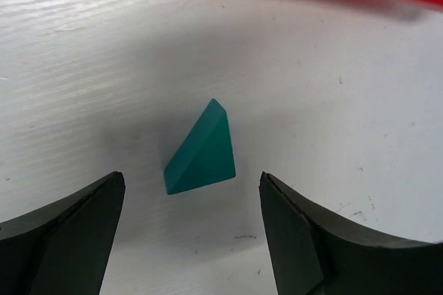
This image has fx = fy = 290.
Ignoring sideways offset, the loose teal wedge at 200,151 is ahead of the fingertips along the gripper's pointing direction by 1 cm.
